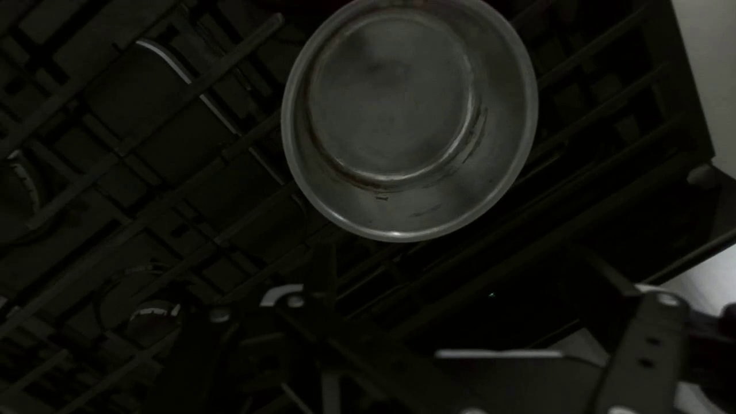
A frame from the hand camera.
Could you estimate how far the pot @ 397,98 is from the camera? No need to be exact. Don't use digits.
thirty-two centimetres
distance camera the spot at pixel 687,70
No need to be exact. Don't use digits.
thirty-four centimetres
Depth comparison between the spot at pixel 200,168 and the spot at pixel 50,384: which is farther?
the spot at pixel 50,384
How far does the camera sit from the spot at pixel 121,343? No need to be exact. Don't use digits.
forty-four centimetres
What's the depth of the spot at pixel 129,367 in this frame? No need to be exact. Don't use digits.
forty-five centimetres
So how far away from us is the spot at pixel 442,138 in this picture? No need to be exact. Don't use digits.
thirty-four centimetres
